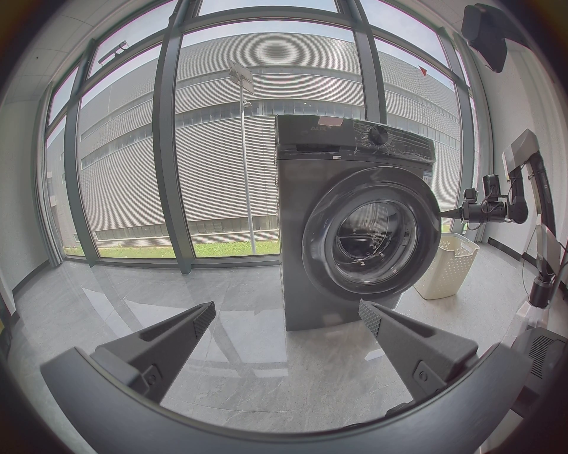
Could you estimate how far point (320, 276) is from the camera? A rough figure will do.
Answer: Approximately 47 cm.
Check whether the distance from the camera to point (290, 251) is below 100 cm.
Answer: Yes.
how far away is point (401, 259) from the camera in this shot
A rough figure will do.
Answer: The camera is 53 cm from point (401, 259).
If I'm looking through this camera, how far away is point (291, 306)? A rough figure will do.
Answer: Estimated at 55 cm.
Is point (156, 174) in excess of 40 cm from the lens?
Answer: Yes.
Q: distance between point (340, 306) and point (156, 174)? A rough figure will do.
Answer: approx 127 cm
